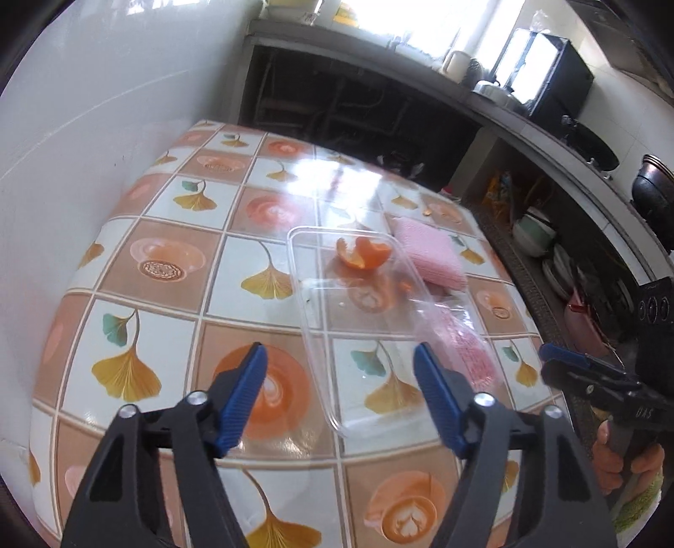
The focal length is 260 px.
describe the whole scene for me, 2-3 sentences A gripper with blue-padded fingers is over a table covered in a checkered pattern of ginkgo leaves and coffee cups. On the table are a clear tray, a piece of orange peel, a folded pink cloth and something pink in clear wrapping. Behind it is a kitchen counter with pots and dishes, and a hand holding another gripper shows at the right edge.
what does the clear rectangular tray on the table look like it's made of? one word Plastic
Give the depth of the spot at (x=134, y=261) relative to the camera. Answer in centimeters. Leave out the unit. 17.2
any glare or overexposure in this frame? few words Yes, bright window and tabletop glare
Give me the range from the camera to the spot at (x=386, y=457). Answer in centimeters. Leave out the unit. 15.1
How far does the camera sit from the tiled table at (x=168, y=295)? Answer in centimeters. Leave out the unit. 17.1
